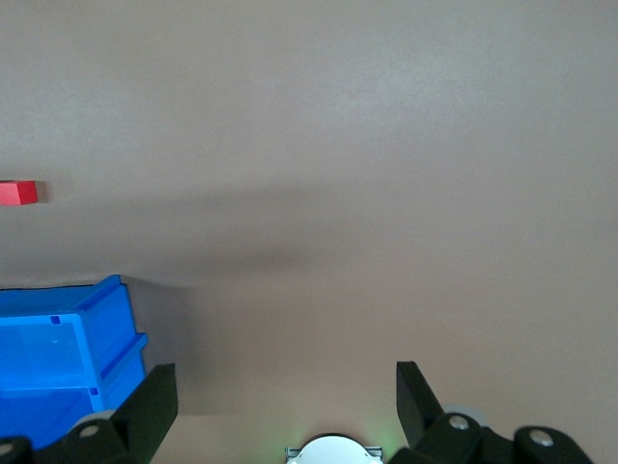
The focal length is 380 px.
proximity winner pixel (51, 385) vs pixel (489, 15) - pixel (489, 15)
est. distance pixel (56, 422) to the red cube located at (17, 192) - 38.3 cm
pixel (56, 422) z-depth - 61.9 cm
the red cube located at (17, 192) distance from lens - 57.8 cm
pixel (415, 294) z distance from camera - 62.3 cm
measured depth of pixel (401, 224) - 59.2 cm
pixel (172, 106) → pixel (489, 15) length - 46.9 cm
